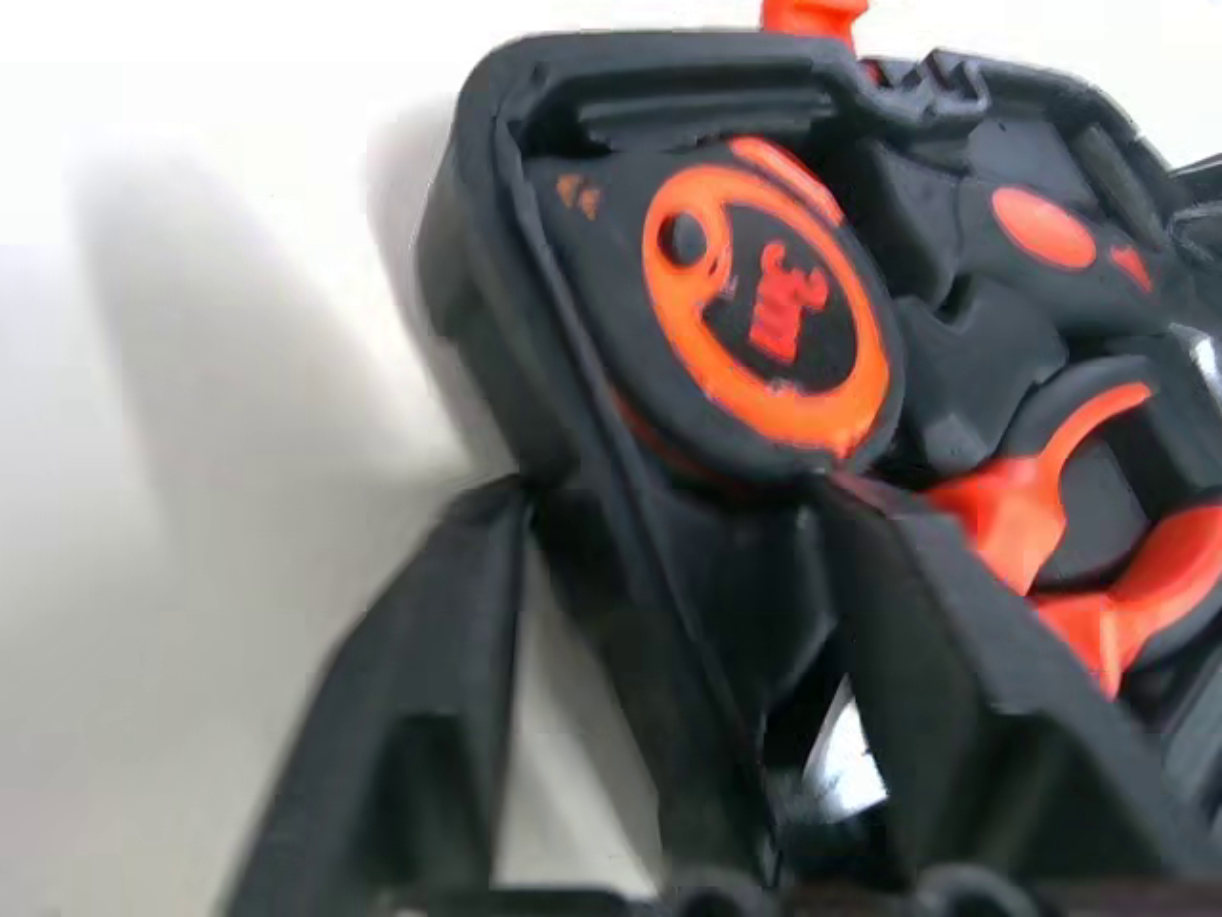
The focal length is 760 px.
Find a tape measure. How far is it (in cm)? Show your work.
Position in the image: (732, 297)
Opposite edges: (667, 152), (808, 472)
Apparent span = sqrt((808 - 667)^2 + (472 - 152)^2) = 350 px
Physical span ≈ 5.1 cm
Distance = focal length * physical span / apparent span = 760 * 5.1 / 350 = 11.1 cm
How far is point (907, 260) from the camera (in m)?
0.134
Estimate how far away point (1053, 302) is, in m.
0.141
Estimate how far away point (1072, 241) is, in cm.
15.0
